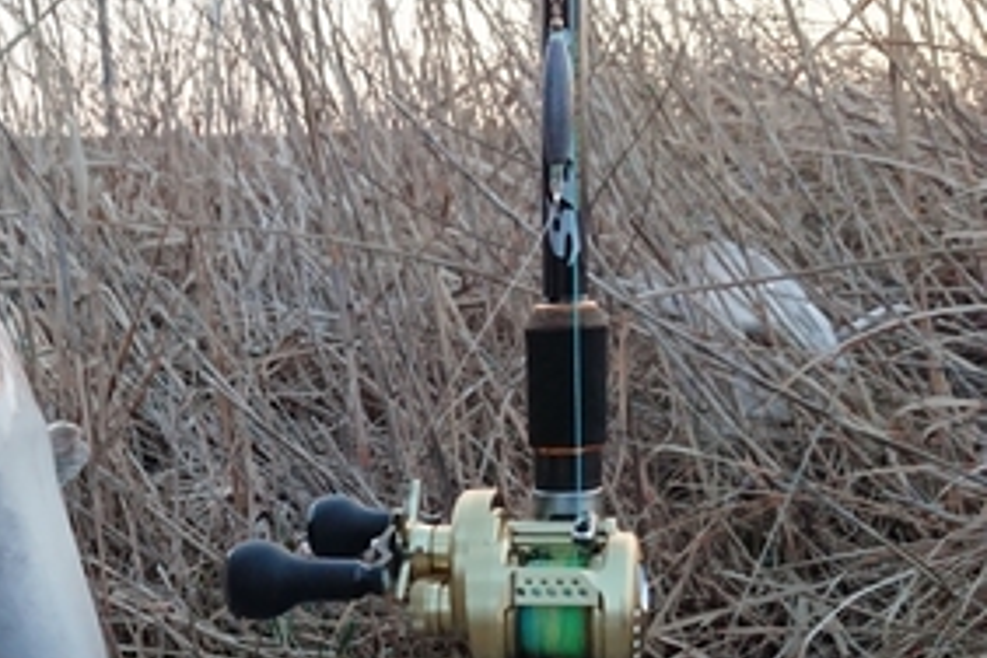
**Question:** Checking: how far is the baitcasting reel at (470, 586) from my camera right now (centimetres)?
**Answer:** 79.2 cm

